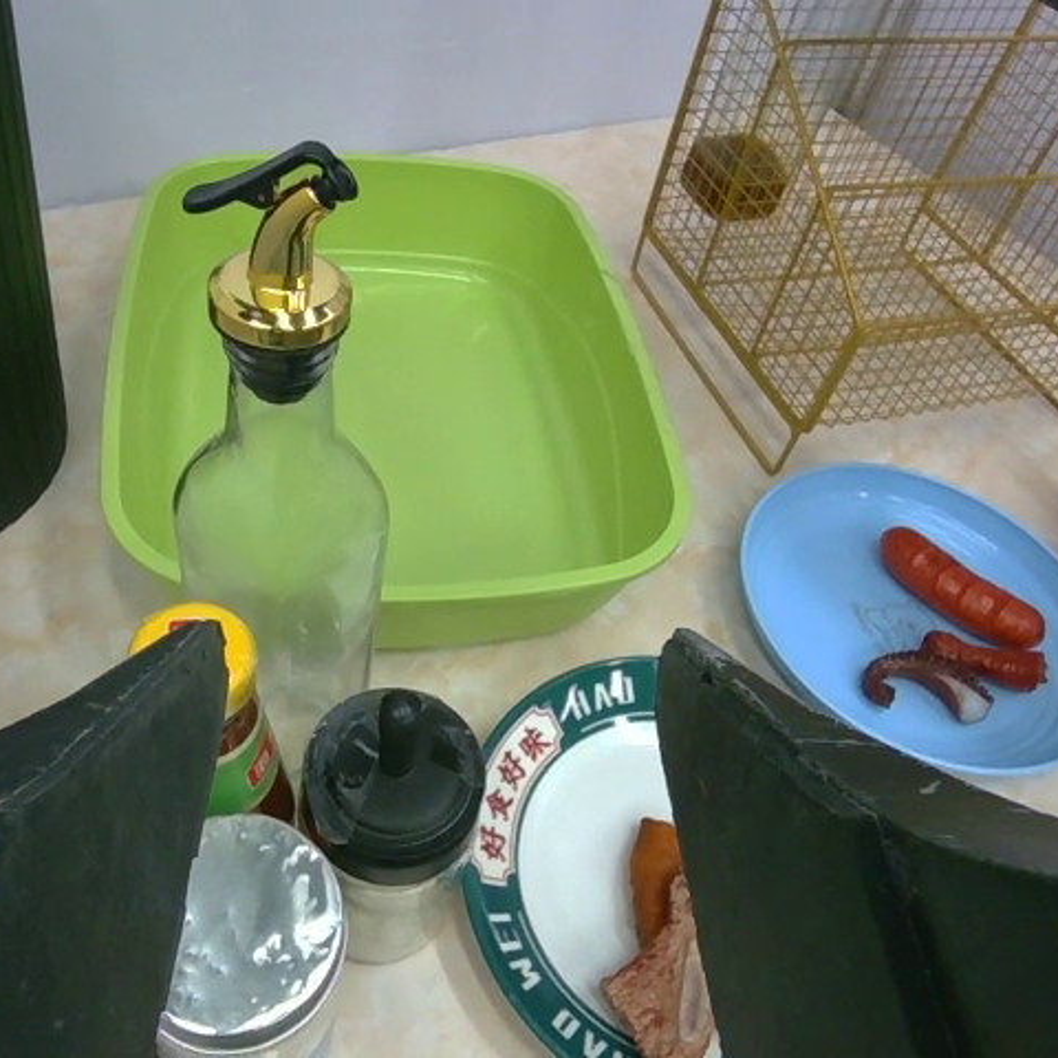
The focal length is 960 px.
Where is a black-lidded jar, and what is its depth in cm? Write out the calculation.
Pixel: (393, 781)
Opposite edges: (300, 819), (471, 831)
Size in the image = √((471 − 300)² + (831 − 819)²) = 171 px
Real size ≈ 5.6 cm
Distance from the camera = focal length × real size / size in the image = 960 × 5.6 / 171 = 31.4 cm
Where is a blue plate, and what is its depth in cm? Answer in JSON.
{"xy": [834, 616], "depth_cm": 51.6}
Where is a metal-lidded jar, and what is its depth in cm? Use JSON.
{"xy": [263, 904], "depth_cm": 24.5}
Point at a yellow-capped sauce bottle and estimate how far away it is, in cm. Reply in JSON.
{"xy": [250, 787], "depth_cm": 27.7}
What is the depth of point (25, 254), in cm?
42.3
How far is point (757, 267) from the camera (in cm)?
73.5
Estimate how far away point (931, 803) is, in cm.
8.0
